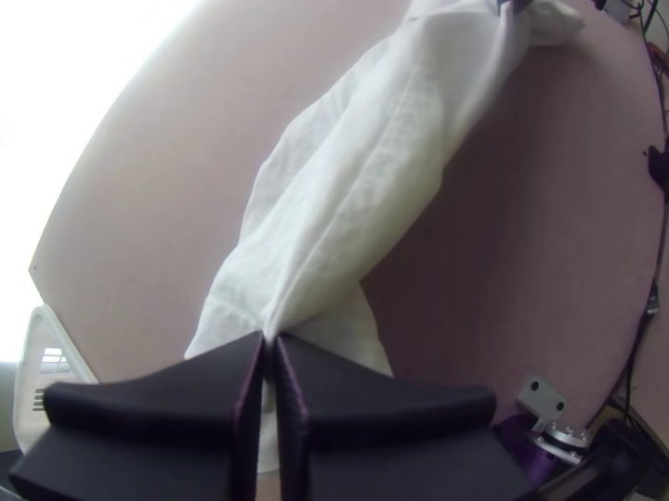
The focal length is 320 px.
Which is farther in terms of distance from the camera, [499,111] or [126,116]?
[126,116]

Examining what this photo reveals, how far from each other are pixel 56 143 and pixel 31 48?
20.9 cm

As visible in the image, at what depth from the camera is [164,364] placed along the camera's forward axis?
28.6 centimetres

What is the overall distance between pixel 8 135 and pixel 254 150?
0.500m

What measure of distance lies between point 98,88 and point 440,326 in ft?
2.150

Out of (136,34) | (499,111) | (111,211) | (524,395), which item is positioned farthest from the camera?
(136,34)

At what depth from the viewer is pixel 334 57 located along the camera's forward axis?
31.8 centimetres

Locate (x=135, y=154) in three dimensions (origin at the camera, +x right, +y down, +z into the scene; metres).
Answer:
(-0.259, -0.133, 0.354)

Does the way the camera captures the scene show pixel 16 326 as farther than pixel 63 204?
Yes

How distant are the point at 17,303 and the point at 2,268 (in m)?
0.115

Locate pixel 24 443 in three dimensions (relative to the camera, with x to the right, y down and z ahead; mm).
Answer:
(-612, 417, 329)

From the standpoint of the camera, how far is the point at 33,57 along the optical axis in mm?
289

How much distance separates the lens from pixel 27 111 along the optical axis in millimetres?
335

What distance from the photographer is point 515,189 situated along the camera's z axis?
25.3cm

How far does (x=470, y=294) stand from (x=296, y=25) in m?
0.371

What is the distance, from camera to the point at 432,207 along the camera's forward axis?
0.266 meters

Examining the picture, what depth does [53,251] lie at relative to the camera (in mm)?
363

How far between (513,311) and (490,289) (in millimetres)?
29

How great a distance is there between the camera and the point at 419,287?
25.5 cm

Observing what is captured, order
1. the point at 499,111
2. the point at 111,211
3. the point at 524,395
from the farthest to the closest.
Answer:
the point at 111,211
the point at 499,111
the point at 524,395

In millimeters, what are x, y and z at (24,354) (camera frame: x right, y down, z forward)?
(-523, 186, 336)

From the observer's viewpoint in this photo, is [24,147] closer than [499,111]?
No

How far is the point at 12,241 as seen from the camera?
1.345 feet
